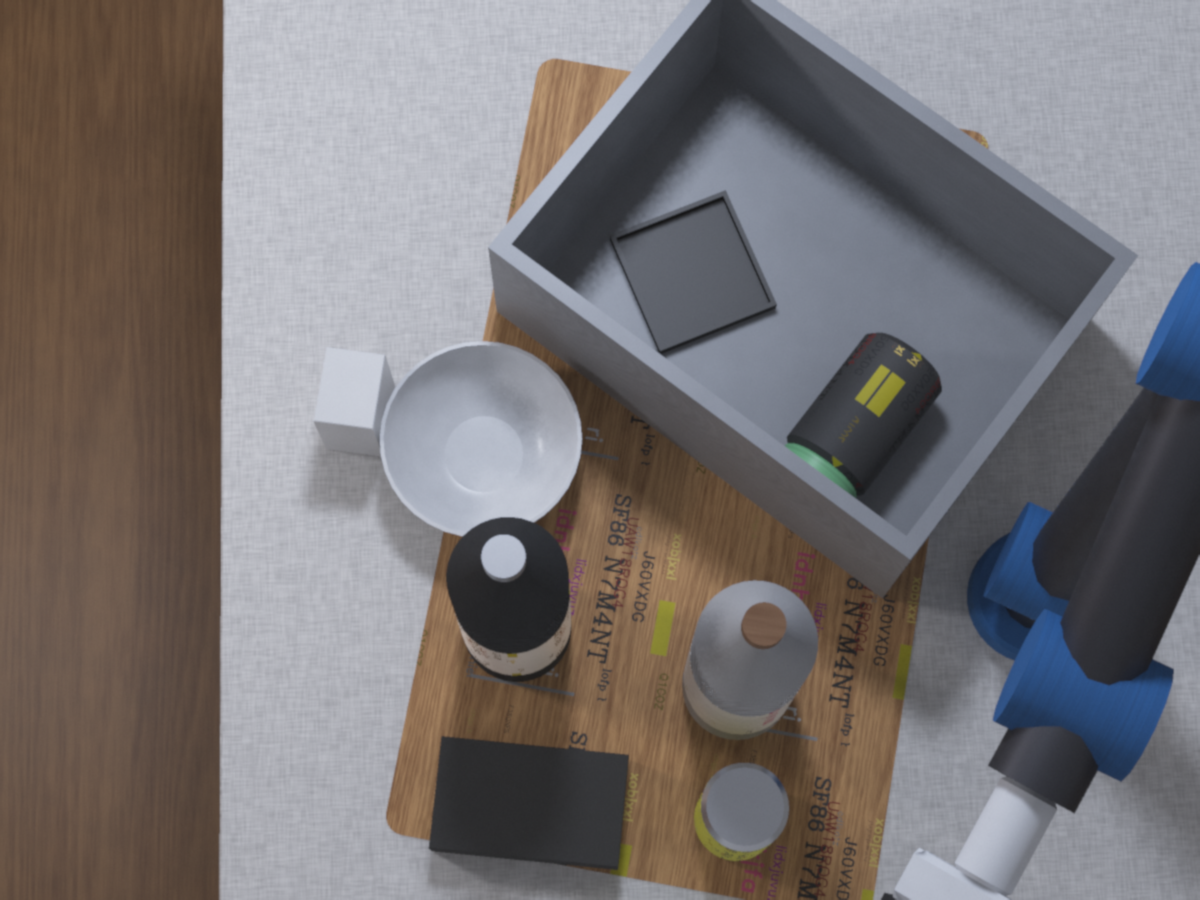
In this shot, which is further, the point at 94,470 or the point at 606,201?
the point at 94,470

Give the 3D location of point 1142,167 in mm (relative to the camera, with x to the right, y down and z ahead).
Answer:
(463, -241, 1979)

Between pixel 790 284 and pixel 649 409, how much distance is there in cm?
17.6

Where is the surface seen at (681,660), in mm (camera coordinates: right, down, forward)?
(66, 171, 1878)

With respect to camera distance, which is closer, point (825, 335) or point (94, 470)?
point (825, 335)

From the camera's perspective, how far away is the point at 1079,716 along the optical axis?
1.466m

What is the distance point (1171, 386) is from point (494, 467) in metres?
0.674

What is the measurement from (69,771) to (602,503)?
86.9 centimetres

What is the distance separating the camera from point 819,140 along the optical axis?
6.491 ft

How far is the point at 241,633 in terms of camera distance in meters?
1.882

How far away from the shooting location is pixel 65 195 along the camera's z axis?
8.664 ft

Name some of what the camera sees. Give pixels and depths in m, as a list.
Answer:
- bowl [480, 436]: 1.916 m
- can [741, 811]: 1.729 m

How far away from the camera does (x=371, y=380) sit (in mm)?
1833

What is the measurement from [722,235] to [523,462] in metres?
0.258

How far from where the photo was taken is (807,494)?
176.6 cm

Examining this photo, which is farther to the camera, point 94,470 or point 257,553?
point 94,470

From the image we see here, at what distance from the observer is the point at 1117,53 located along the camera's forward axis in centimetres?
200.3

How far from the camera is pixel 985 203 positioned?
185.7 cm
